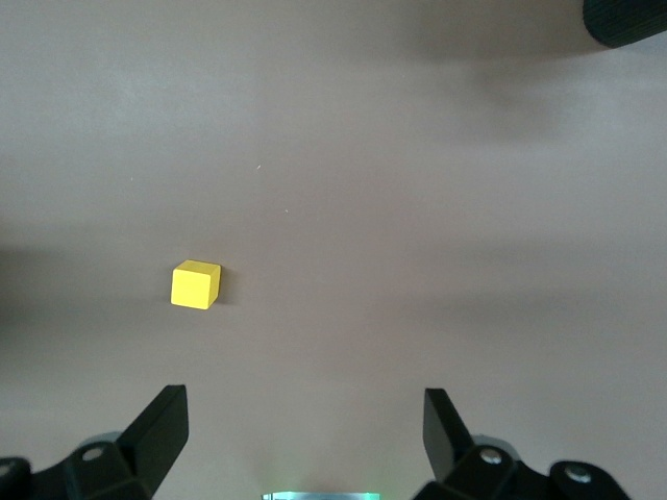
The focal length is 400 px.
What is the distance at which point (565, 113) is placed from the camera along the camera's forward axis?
51.9 centimetres

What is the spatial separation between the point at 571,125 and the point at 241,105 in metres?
0.431

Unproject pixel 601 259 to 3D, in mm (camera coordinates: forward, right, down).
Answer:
(565, 375, 12)

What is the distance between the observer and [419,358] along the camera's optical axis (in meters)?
0.603

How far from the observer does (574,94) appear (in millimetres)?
513

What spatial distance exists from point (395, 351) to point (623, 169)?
1.311 feet

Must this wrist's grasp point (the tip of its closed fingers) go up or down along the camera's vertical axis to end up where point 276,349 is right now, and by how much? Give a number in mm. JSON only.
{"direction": "down", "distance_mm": 86}

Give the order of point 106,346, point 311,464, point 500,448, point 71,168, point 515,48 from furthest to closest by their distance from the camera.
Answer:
1. point 311,464
2. point 106,346
3. point 71,168
4. point 515,48
5. point 500,448

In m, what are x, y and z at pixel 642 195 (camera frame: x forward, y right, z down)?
(0.543, 0.417, -0.077)

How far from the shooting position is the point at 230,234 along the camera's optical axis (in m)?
0.560

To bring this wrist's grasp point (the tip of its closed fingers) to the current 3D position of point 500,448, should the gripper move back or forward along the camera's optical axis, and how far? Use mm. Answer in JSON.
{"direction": "back", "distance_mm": 55}

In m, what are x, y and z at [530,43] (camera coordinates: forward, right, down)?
(0.499, 0.243, -0.261)

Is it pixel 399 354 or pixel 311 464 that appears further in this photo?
pixel 311 464

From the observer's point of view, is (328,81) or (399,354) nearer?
(328,81)

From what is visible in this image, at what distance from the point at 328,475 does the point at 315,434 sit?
0.080 meters

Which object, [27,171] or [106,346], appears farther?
[106,346]

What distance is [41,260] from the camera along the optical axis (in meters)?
0.570

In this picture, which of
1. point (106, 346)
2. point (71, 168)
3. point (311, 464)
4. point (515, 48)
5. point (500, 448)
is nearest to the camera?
point (500, 448)

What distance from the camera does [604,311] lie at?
58.3 cm

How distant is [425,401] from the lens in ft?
0.480

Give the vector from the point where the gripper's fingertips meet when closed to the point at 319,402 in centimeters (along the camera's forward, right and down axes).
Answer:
(45.8, -1.5, 17.4)

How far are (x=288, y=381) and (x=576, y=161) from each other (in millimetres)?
513

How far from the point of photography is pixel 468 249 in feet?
1.846

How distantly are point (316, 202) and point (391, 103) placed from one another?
16.1 cm

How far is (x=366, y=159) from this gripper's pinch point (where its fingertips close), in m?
0.416

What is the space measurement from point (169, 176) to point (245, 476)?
0.489m

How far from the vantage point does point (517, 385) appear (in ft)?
2.009
